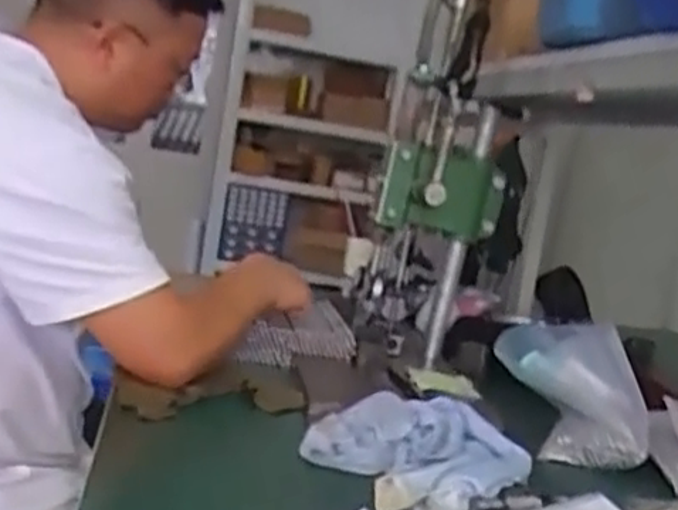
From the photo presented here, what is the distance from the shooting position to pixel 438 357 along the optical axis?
1334 millimetres

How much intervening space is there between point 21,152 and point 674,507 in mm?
751

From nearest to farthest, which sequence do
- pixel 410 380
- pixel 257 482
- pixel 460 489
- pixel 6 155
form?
1. pixel 460 489
2. pixel 6 155
3. pixel 257 482
4. pixel 410 380

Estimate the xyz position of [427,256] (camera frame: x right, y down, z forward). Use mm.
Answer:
(172, 3, 1720)

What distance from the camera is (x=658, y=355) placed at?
145.4 centimetres

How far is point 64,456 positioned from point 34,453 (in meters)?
0.052

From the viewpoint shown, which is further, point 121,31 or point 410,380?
point 410,380

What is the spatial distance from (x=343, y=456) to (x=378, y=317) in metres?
0.477

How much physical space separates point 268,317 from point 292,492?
26.1 centimetres

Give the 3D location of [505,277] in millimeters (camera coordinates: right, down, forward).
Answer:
(327, 45, 1737)

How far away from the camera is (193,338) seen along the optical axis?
40.13 inches

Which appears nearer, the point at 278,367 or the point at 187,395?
the point at 187,395

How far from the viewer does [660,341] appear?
58.61 inches

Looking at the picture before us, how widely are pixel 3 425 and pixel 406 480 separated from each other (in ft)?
1.600

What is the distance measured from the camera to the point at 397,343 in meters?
1.308

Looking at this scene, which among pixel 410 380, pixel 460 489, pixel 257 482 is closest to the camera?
pixel 460 489

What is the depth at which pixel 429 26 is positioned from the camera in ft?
4.500

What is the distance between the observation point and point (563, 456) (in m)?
1.011

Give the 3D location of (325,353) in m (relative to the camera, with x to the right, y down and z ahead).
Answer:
(-0.019, 0.137, 1.244)

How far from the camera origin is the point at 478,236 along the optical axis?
1.291m

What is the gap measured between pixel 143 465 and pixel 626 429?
54.3 centimetres

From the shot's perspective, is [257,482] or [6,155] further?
[257,482]

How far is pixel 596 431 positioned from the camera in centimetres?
100.3
